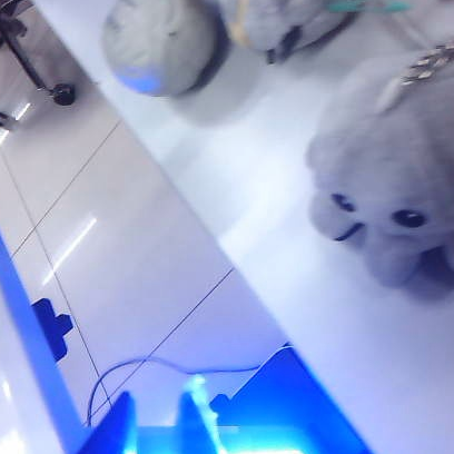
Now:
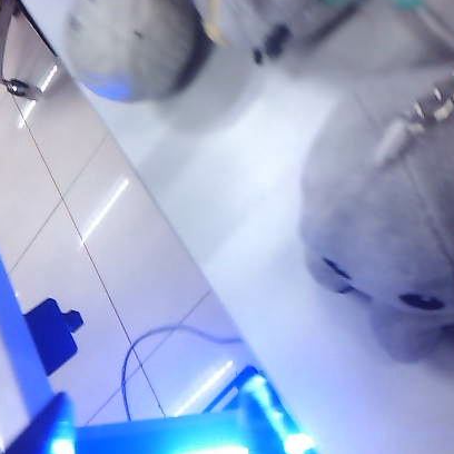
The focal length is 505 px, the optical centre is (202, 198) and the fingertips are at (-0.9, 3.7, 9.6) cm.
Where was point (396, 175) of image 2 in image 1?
[393, 117]
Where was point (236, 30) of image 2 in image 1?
[258, 31]
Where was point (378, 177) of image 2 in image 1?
[380, 120]
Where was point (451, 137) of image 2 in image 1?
[431, 91]
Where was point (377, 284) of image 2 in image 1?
[376, 205]
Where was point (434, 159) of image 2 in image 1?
[420, 105]
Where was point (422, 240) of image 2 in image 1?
[411, 163]
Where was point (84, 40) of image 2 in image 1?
[123, 39]
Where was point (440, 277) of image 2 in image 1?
[424, 191]
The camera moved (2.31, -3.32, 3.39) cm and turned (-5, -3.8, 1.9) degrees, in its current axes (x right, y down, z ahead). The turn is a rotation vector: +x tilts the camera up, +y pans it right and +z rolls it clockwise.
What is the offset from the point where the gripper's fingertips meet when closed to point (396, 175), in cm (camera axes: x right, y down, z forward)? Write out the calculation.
Match in image 1: (393, 117)
Lens distortion: small
With the camera's turn undone = (393, 117) rotated by (5, 3.8, -1.9) degrees = (433, 61)
Shift in y = 61 - 175 = -114 px
Pixels from centre = 61 - 198 = -137 px
Depth = (focal length * move down - pixels from centre * move ahead) / shift = (505 * (-3.32) - (-137) * 3.39) / (-114) = (-1676.6 - (-464.43)) / (-114) = -1212.17 / (-114) = 10.6 cm
Right of the camera = (x - centre x) * depth / focal length = (396 - 202) * 10.6 / 505 = 4.1 cm
Down from the camera = (y - centre y) * depth / focal length = (175 - 198) * 10.6 / 505 = -0.5 cm
Offset = (right, down, depth) - fingertips = (4.1, -0.5, 10.6) - (-0.9, 3.7, 9.6) = (5.0, -4.2, 1.0) cm
Between the fingers? no
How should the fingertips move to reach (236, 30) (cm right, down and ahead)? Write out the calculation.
Match in image 1: (258, 31)
Lens distortion: small
With the camera's turn undone = (258, 31) rotated by (5, 3.8, -1.9) degrees = (288, -24)
Shift in y = -24 - 30 = -54 px
Pixels from centre = -24 - 198 = -222 px
Depth = (focal length * move down - pixels from centre * move ahead) / shift = (505 * (-3.32) - (-222) * 3.39) / (-54) = (-1676.6 - (-752.58)) / (-54) = -924.02 / (-54) = 17.1 cm
Right of the camera = (x - centre x) * depth / focal length = (236 - 202) * 17.1 / 505 = 1.2 cm
Down from the camera = (y - centre y) * depth / focal length = (30 - 198) * 17.1 / 505 = -5.7 cm
Offset = (right, down, depth) - fingertips = (1.2, -5.7, 17.1) - (-0.9, 3.7, 9.6) = (2.1, -9.4, 7.5) cm
Between the fingers? no
